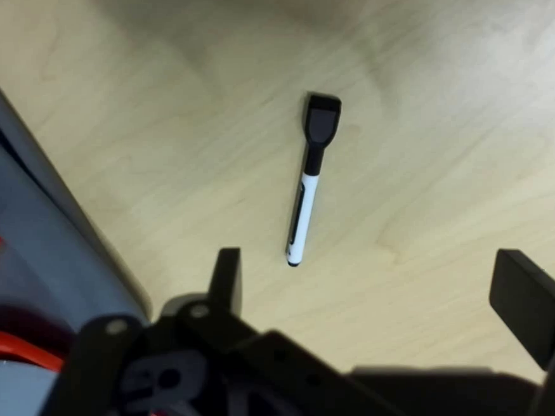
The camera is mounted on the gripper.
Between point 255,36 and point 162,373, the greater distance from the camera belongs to point 255,36.
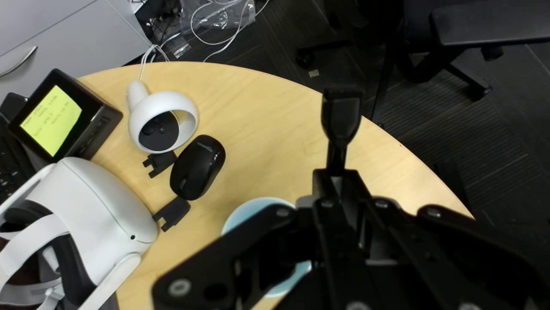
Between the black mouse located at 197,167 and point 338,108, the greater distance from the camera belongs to the black mouse located at 197,167.
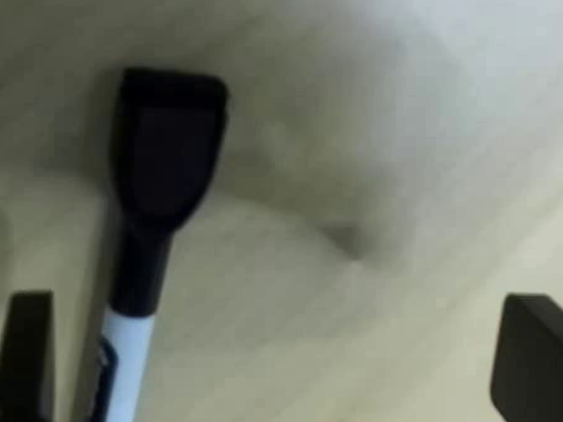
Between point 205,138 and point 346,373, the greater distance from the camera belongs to point 346,373.
